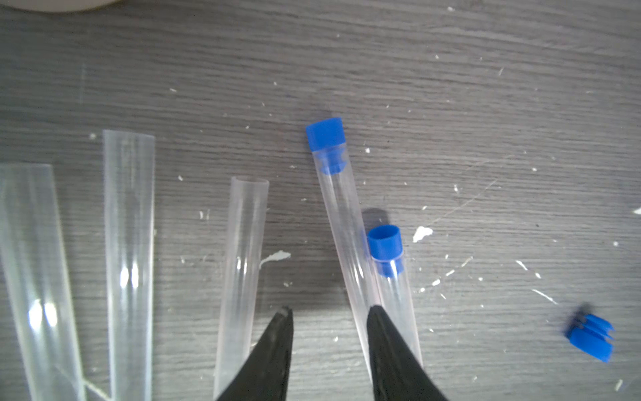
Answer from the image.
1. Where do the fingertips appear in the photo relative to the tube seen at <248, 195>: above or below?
below
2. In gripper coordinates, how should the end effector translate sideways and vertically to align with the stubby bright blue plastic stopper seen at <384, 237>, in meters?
right 0.03 m, up 0.03 m
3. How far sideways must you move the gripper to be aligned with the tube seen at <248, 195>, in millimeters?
left 34 mm
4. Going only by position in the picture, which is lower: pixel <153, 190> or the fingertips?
the fingertips
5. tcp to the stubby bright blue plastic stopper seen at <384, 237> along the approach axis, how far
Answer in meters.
0.02 m
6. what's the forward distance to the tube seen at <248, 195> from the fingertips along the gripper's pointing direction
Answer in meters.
0.03 m
